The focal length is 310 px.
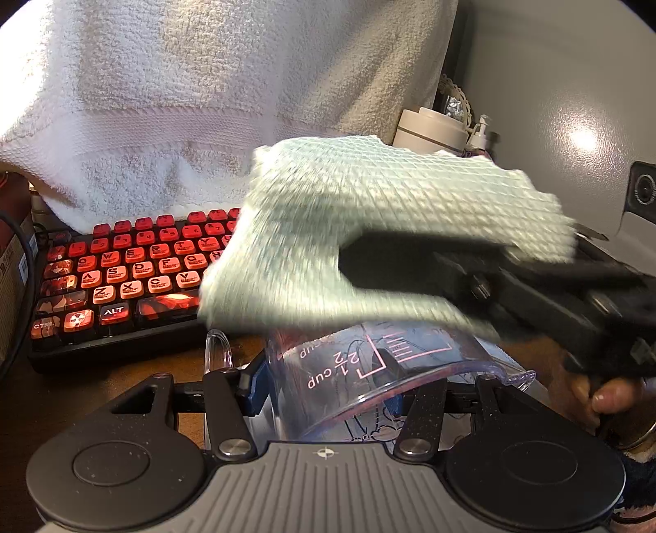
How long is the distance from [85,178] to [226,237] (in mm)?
143

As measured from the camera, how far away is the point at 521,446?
0.052 metres

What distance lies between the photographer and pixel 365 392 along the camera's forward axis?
0.080m

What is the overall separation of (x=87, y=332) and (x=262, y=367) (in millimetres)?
103

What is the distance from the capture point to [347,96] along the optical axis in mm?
300

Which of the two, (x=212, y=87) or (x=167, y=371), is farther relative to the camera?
(x=212, y=87)

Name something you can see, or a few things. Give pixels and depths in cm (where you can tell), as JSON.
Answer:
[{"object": "white jar", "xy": [431, 127], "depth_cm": 31.4}, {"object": "wooden desk", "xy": [123, 369], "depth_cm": 13.7}, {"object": "hanging white towel", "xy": [205, 103], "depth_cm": 21.1}, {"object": "clear plastic measuring cup", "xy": [369, 365]}, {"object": "red-keyed keyboard", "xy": [123, 279], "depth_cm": 15.8}, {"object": "grey panel", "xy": [574, 103]}]

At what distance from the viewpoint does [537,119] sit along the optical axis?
351mm

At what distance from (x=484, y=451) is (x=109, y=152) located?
300mm

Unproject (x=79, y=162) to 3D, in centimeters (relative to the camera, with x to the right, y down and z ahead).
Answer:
(-20.3, -9.9, 17.2)

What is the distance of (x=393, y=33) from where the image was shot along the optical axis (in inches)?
10.65

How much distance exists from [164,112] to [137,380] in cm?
20.6

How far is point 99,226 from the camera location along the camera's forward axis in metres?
0.186

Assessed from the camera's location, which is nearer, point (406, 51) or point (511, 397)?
point (511, 397)

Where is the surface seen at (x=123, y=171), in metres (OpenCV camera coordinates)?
(-0.181, -0.100, 0.213)

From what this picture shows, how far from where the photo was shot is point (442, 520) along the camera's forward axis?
3.9cm

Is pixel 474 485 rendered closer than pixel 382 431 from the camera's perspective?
Yes

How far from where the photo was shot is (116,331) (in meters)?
0.134
